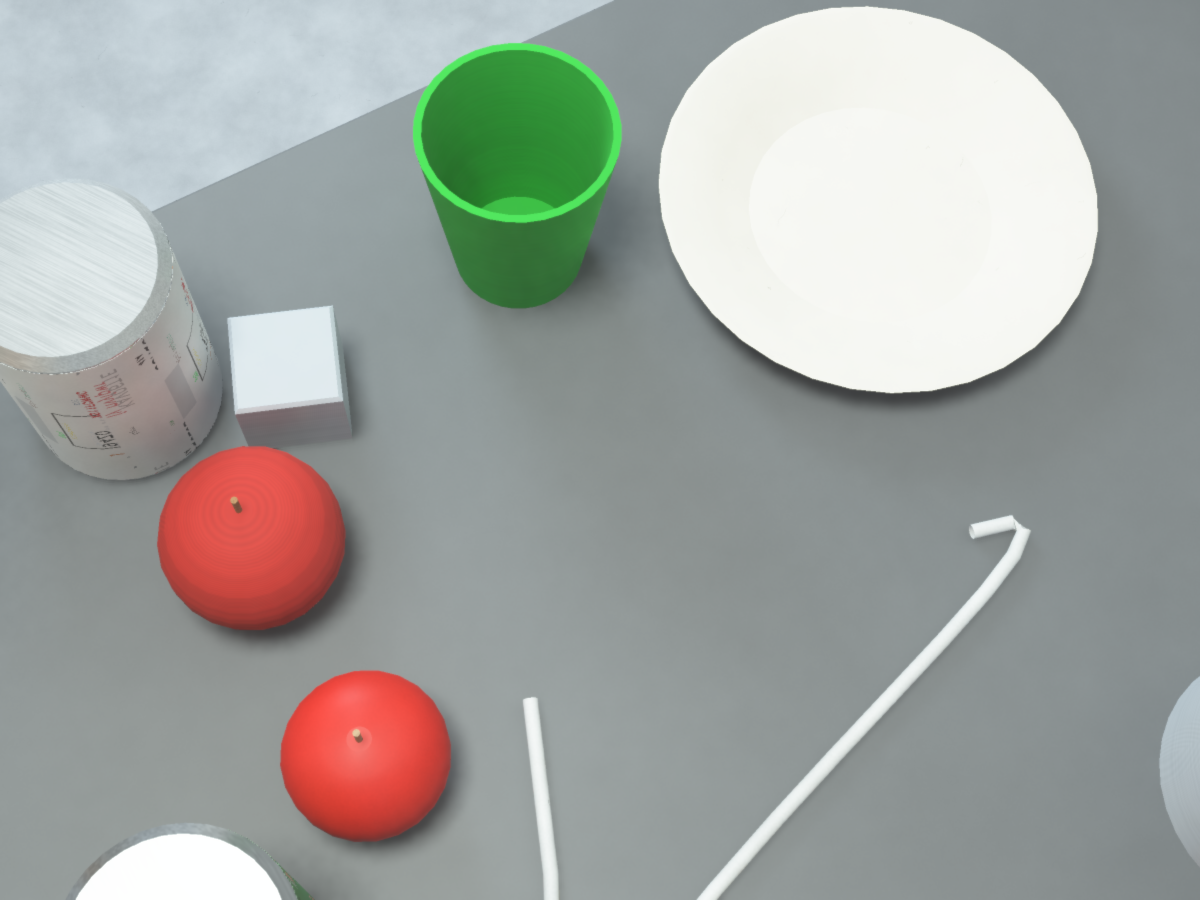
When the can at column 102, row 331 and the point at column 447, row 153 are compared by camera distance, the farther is the point at column 447, row 153.
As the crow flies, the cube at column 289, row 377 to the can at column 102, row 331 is 88 millimeters.
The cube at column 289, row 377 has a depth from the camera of 624 millimeters.
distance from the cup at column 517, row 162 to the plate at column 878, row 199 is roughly 154 millimeters
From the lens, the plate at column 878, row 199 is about 704 millimeters away.
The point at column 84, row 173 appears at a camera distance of 1522 millimeters.
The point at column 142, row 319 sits 555 millimeters from the camera.
